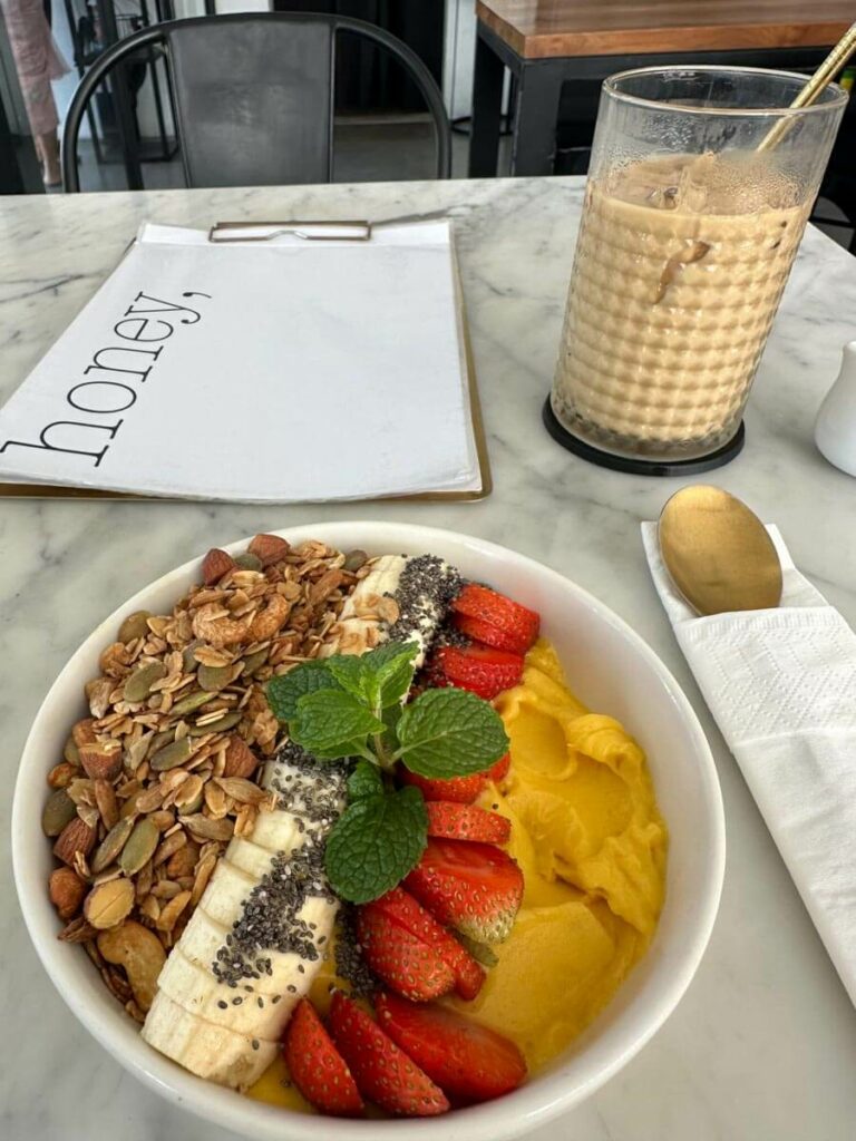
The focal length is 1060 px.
farthest of the mint sprig at (x=379, y=744) and the tall drinking glass: the tall drinking glass
shallower of the gold clipboard clip and the black glass coaster: the black glass coaster
sensor-to-surface at (x=233, y=493) distance: 40.2 cm
farther object (the surface at (x=651, y=412) | the surface at (x=417, y=299)): the surface at (x=417, y=299)
the surface at (x=707, y=429) depth value: 40.7 cm
3D dist the gold clipboard clip at (x=291, y=230) to the tall drinking glass at (x=682, y=259): 30.2 cm
